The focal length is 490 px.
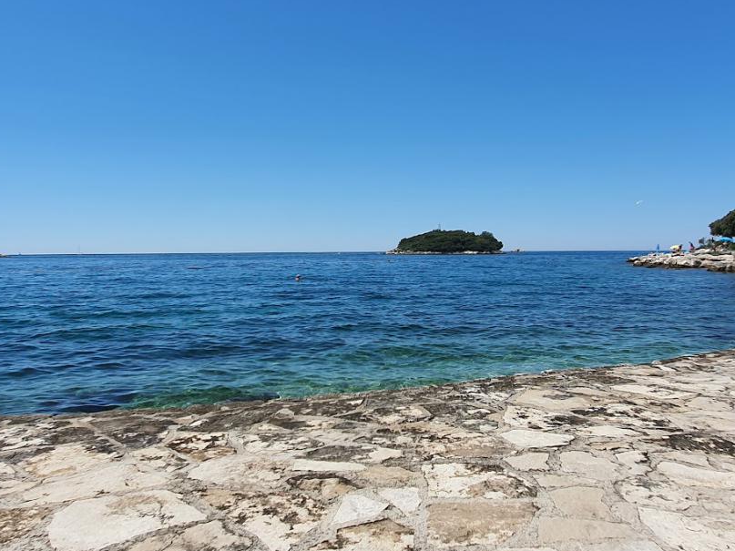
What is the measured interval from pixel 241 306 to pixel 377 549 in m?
19.5

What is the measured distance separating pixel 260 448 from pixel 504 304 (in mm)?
19347

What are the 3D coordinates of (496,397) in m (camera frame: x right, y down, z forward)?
(1.23, 1.16, 4.65)

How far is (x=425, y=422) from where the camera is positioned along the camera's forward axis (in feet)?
12.9

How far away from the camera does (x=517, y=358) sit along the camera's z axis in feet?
35.0

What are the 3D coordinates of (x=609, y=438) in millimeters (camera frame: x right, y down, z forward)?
(1723, 1164, 3489)

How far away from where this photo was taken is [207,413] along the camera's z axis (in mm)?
4356

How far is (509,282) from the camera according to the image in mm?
37063

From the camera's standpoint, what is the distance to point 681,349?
1156cm

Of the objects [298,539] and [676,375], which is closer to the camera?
[298,539]

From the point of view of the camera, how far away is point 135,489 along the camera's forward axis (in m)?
2.76

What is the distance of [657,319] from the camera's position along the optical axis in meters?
16.9

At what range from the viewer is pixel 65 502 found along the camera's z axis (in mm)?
2611

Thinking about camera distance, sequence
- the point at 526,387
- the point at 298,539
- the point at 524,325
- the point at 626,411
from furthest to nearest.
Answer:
1. the point at 524,325
2. the point at 526,387
3. the point at 626,411
4. the point at 298,539

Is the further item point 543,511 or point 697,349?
point 697,349

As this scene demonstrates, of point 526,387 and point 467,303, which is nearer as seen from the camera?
point 526,387

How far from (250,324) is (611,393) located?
40.7 ft

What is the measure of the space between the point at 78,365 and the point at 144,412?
6.70 meters

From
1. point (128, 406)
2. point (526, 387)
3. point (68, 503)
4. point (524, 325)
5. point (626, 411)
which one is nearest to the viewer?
point (68, 503)

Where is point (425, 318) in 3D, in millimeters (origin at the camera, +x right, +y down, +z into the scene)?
(2032, 1512, 17058)

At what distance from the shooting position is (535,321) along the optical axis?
16.4 meters

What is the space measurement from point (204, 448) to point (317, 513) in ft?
4.42

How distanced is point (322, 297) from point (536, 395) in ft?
69.1
